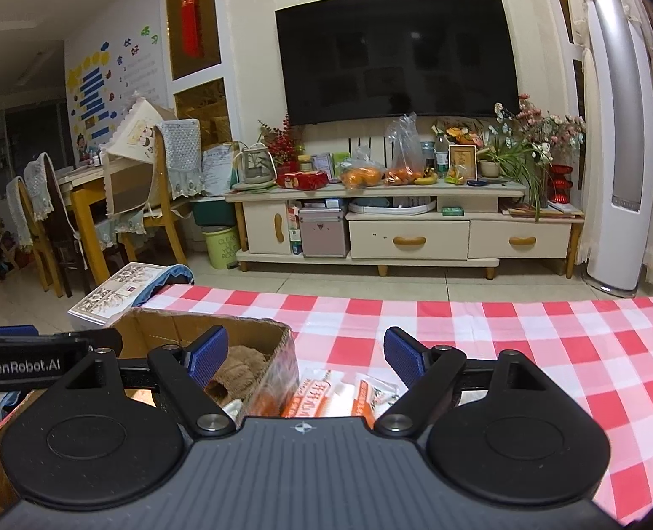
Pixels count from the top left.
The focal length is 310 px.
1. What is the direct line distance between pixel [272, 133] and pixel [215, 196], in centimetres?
approx. 43cm
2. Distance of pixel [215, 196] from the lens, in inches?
approx. 61in
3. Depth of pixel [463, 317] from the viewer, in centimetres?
approx. 41cm
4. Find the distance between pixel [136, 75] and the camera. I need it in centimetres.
approx. 161cm
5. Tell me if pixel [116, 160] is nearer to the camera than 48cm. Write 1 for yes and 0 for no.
0
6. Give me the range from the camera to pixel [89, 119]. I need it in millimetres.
approx. 1874mm
